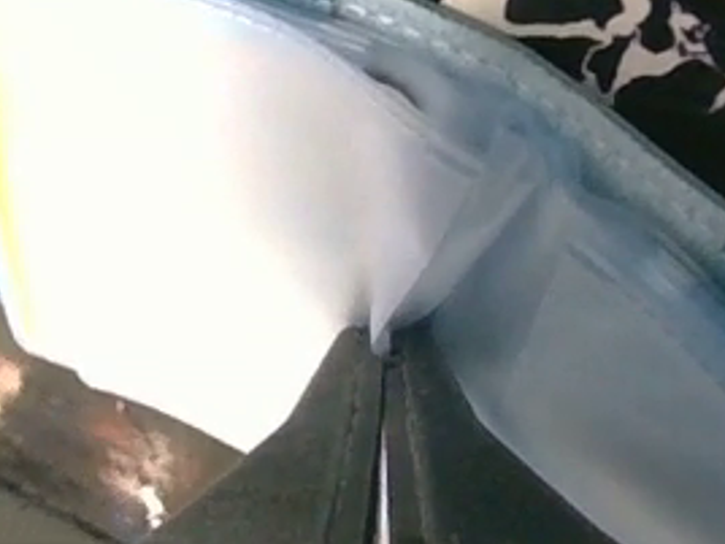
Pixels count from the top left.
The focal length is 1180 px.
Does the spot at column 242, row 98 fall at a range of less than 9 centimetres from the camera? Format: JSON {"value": false}
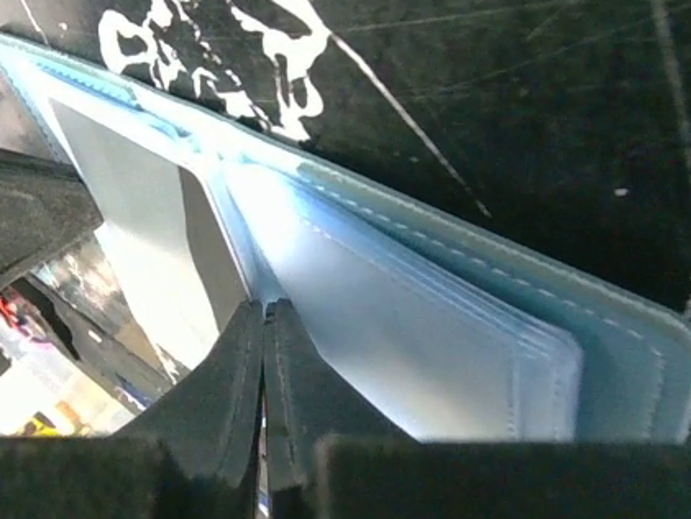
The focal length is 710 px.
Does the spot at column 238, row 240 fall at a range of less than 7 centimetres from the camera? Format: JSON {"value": false}
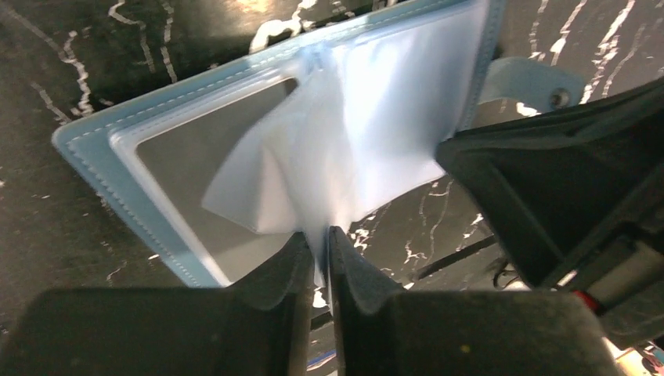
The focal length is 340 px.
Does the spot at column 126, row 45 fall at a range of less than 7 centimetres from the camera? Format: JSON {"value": false}
